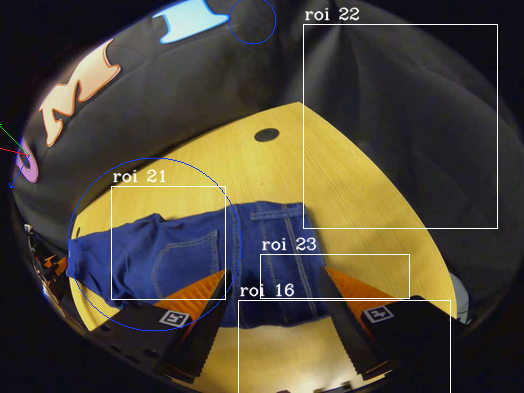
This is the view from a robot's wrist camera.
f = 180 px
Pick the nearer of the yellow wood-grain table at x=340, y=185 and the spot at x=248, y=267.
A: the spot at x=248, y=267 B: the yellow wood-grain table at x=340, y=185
A: the spot at x=248, y=267
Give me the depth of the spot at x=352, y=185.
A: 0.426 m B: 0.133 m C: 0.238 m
C: 0.238 m
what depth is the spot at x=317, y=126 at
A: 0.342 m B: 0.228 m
A: 0.342 m
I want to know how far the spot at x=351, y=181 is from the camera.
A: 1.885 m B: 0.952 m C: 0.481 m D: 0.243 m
D: 0.243 m
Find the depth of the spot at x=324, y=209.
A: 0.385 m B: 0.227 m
B: 0.227 m
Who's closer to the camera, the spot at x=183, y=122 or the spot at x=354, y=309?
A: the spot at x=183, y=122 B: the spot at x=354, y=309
B: the spot at x=354, y=309
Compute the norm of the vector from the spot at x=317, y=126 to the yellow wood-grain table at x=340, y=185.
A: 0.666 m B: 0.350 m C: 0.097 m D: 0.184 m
D: 0.184 m
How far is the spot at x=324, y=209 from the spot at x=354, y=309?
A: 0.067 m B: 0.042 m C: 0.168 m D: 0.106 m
C: 0.168 m
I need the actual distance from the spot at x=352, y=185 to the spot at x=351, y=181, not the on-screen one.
0.011 m
